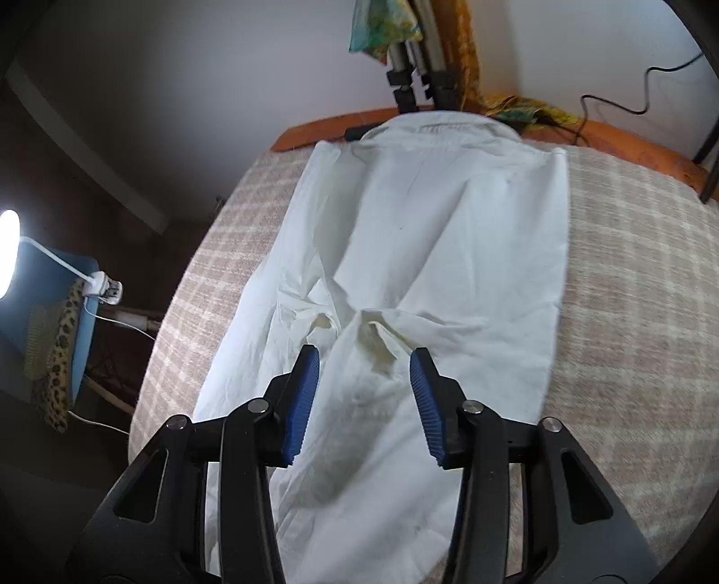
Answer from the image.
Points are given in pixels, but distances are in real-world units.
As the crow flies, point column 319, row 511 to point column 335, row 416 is 2.9 inches.
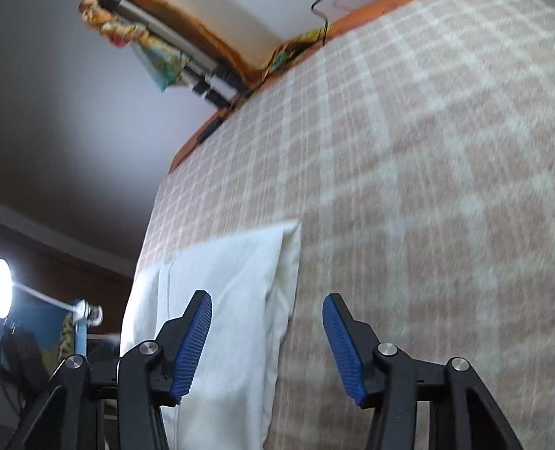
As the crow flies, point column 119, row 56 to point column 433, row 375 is 21.0 inches.
